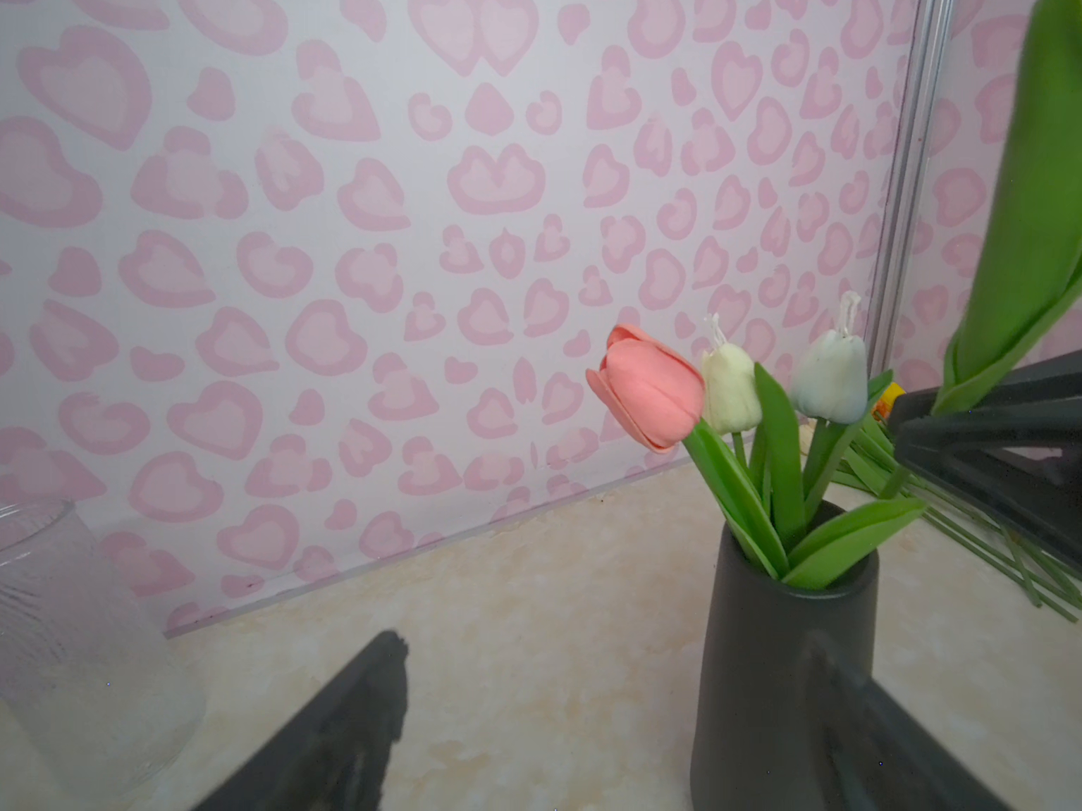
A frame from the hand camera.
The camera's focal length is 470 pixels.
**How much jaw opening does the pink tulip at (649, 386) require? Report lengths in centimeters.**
4.1

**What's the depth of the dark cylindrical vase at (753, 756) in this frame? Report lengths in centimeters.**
24.1

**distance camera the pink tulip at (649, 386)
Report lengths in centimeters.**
16.6

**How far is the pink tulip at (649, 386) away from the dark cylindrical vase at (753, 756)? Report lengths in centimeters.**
20.1

